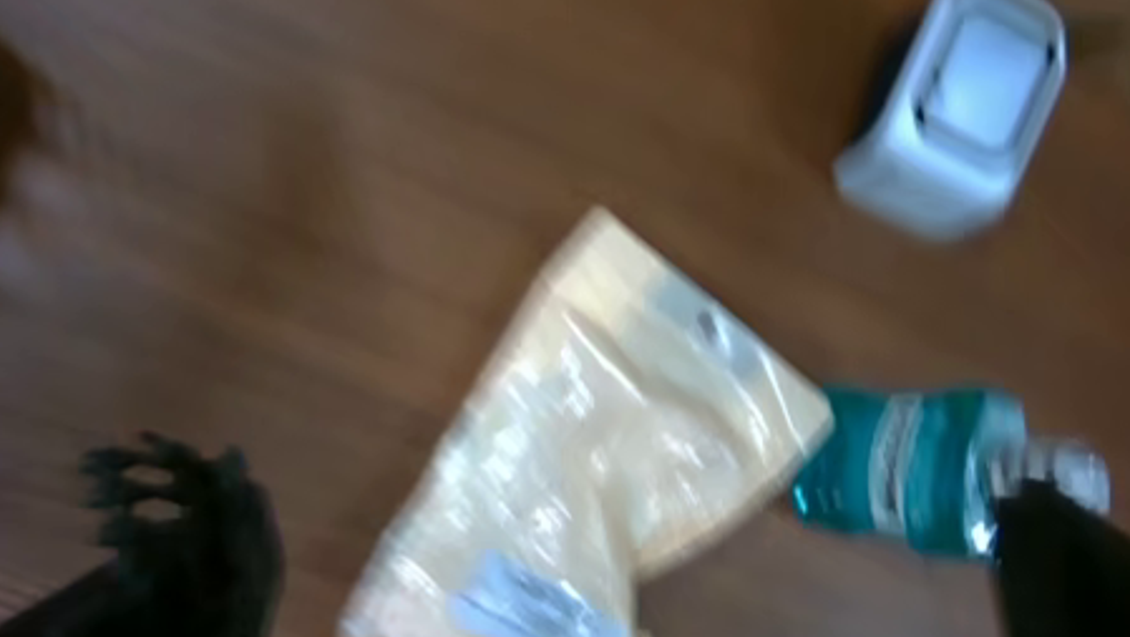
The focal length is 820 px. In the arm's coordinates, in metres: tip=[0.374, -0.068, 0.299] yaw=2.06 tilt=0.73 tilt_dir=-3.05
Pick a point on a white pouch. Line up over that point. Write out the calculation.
White pouch: at (637, 426)
Going straight down, the gripper lands at: (421, 439)
Error right in the image ≈ 0.100 m
Error up in the image ≈ 0.007 m
Image right, in the arm's axes = (cos(yaw), sin(yaw)) = (cos(2.06), sin(2.06)) = (-0.470, 0.883)
Image up, in the arm's axes = (-sin(yaw), cos(yaw)) = (-0.883, -0.470)
Move = error right × image right + error up × image up = 0.100 × (-0.470, 0.883) + 0.007 × (-0.883, -0.470) = (-0.053, 0.085) m
Target = tip + move = (0.374, -0.068) + (-0.053, 0.085) = (0.321, 0.017) m
Length of the move = √((-0.053)² + 0.085²) = 0.100 m
Already lined up (within 0.02 m)? 0.100 ≥ 0.02, so no
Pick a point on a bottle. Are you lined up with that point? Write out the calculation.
Bottle: at (924, 454)
Going straight down, the gripper lands at: (421, 439)
Error right in the image ≈ 0.200 m
Error up in the image ≈ -0.003 m
Image right, in the arm's axes = (cos(yaw), sin(yaw)) = (cos(2.06), sin(2.06)) = (-0.470, 0.883)
Image up, in the arm's axes = (-sin(yaw), cos(yaw)) = (-0.883, -0.470)
Move = error right × image right + error up × image up = 0.200 × (-0.470, 0.883) + (-0.003) × (-0.883, -0.470) = (-0.091, 0.178) m
Target = tip + move = (0.374, -0.068) + (-0.091, 0.178) = (0.283, 0.110) m
Length of the move = √((-0.091)² + 0.178²) = 0.200 m
Lined up (within 0.02 m)? 0.200 ≥ 0.02, so no
